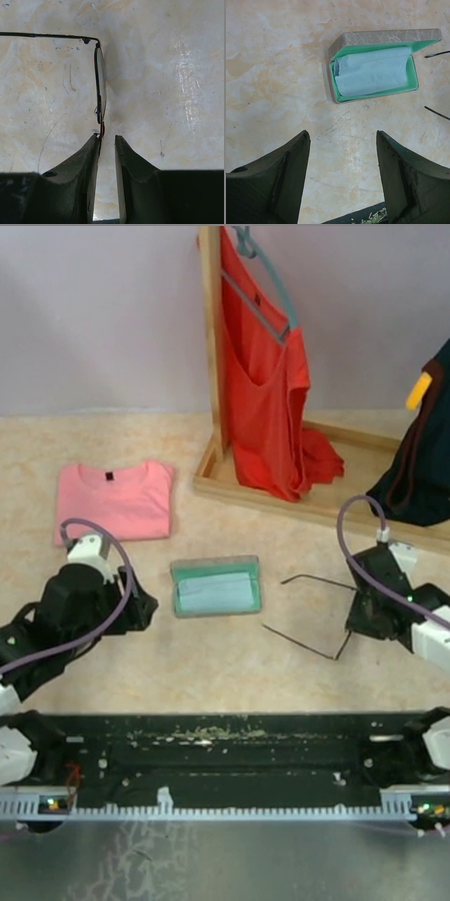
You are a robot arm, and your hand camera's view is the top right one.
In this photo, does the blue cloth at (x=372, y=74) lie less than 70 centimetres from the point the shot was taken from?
yes
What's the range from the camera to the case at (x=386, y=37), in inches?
The range from the camera to the case at (x=386, y=37) is 8.9 inches.
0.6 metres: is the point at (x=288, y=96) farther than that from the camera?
no
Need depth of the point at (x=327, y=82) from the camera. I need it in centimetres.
Relative to the camera, the point at (x=327, y=82) sits at a depth of 28.6 centimetres.
